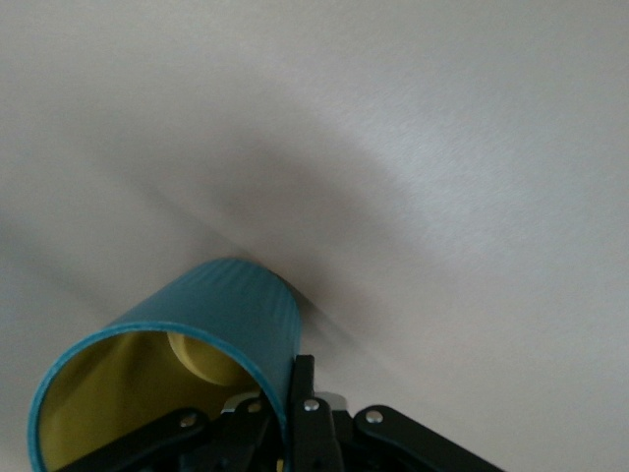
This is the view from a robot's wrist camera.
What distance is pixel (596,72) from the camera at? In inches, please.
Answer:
approximately 6.6 inches
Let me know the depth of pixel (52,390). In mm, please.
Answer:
approximately 128 millimeters
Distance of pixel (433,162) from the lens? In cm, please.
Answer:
approximately 18.1 centimeters
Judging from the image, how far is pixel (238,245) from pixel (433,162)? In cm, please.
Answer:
approximately 10.5 centimeters
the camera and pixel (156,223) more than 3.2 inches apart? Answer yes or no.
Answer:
yes
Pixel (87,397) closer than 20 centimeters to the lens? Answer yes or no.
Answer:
yes
